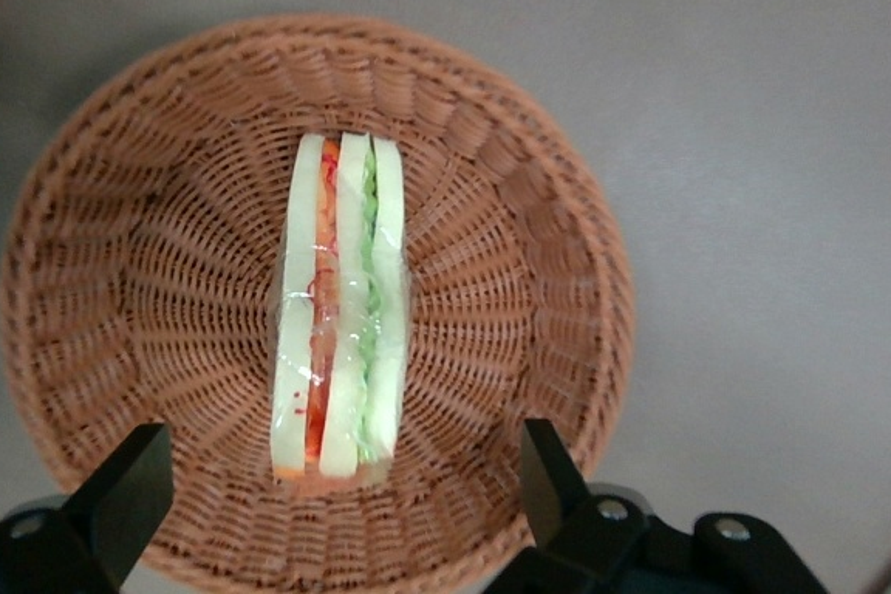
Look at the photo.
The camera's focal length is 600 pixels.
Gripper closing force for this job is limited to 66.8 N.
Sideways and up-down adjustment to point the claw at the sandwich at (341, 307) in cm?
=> 2.1 cm to the left; 1.0 cm up.
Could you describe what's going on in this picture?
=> A sandwich in clear plastic wrap lies in a round, brown woven basket, with white bread and red and green fillings showing. The basket sits on a plain grey surface, and two black gripper fingers reach in from the bottom of the view.
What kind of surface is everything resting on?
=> It is resting on a plain, smooth grey surface.
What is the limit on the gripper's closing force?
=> The closing force is limited to 66.8 N.
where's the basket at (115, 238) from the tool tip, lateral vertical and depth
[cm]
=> 14.5 cm to the left; 2.5 cm up; 14.6 cm forward.
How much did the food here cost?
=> Can't tell from the photo.
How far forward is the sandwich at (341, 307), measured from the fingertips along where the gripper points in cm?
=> 7.4 cm.
